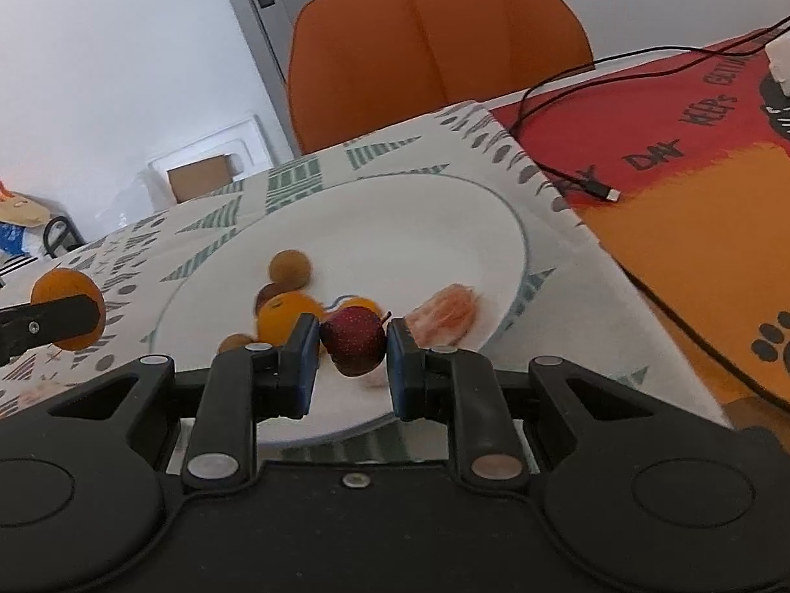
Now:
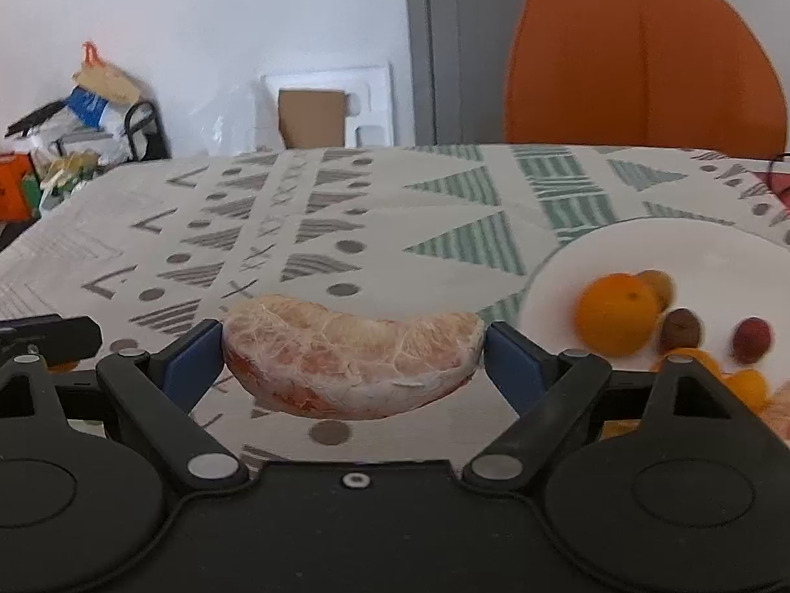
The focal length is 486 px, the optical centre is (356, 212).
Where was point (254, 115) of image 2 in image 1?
[150, 202]
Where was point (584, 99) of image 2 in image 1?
[369, 97]
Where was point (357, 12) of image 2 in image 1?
[213, 79]
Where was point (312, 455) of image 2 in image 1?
hidden
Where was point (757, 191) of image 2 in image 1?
[480, 125]
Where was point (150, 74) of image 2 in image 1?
[56, 192]
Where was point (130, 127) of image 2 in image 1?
[50, 245]
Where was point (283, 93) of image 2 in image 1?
[171, 173]
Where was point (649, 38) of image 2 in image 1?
[423, 17]
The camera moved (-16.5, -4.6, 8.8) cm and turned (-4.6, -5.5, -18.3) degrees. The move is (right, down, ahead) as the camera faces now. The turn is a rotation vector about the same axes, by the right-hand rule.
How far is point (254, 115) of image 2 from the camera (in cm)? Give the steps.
Match in image 1: (150, 202)
Lens distortion: too large to triangulate
Estimated depth ≈ 155.8 cm
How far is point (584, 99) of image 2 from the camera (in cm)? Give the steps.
Match in image 1: (369, 97)
Lens distortion: too large to triangulate
Estimated depth ≈ 60.5 cm
